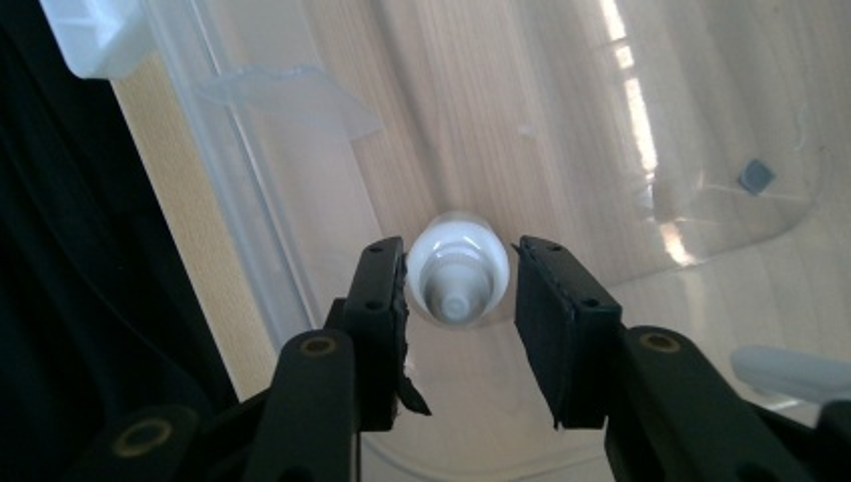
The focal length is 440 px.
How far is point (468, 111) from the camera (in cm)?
17.3
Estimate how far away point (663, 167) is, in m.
0.172
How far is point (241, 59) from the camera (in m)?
0.175
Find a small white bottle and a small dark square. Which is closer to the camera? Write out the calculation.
Small white bottle: at (456, 288), depth: about 9.2 cm
Small dark square: at (755, 175), depth: about 17.0 cm
Depths: 9.2 < 17.0
Closer to the camera: small white bottle
